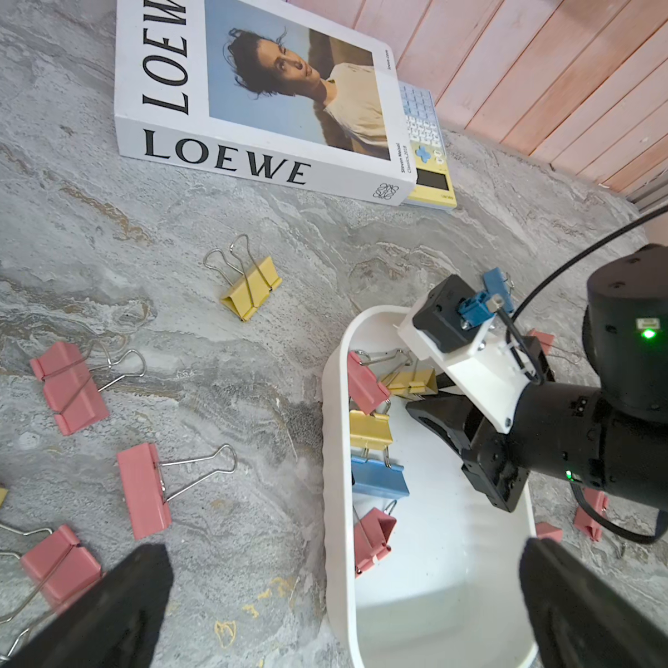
> If a robot asked for the item further left, in the camera's view, chose wrongly, which did it take, the pink clip @ <367, 391> or the yellow binder clip @ <252, 288>?
A) the pink clip
B) the yellow binder clip
A)
> Which direction, left or right as seen in the image, should the yellow binder clip @ <252, 288> be nudged to get it closer to the pink clip @ <367, 391>?
A) left
B) right
B)
